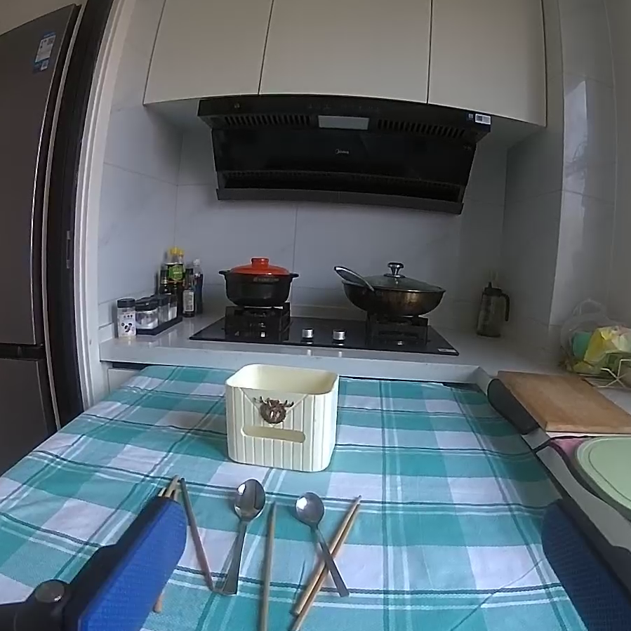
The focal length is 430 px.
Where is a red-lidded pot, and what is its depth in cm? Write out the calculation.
Pixel: (258, 283)
Edges: (225, 282), (290, 282)
Size in pixels = 290 - 225 = 65 px
Real size ≈ 20.4 cm
Depth = focal length · real size / size in pixels = 430 · 20.4 / 65 = 135.0 cm
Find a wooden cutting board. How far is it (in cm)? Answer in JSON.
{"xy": [563, 403], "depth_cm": 76.9}
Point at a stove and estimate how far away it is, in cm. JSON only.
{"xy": [243, 324], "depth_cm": 128.1}
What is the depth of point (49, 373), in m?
0.986
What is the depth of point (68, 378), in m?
0.990
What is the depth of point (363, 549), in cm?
47.0
